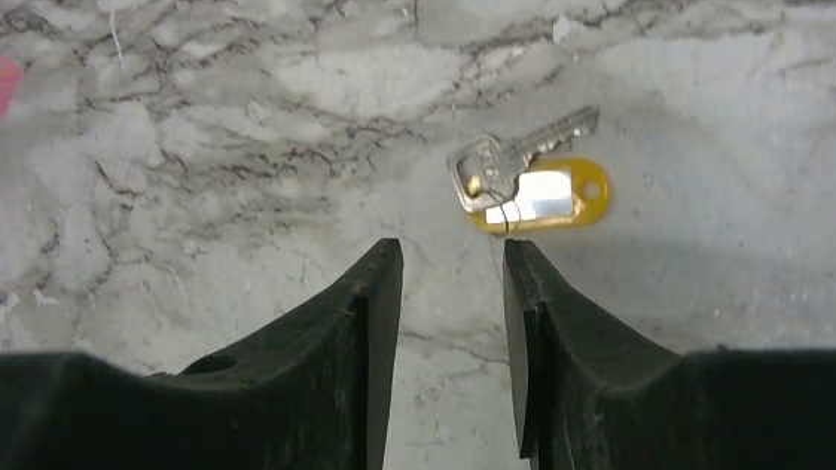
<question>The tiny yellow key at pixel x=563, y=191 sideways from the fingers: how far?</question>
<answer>Right by 3.5cm</answer>
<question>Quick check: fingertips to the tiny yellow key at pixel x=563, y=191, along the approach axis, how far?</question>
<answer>3.7cm</answer>
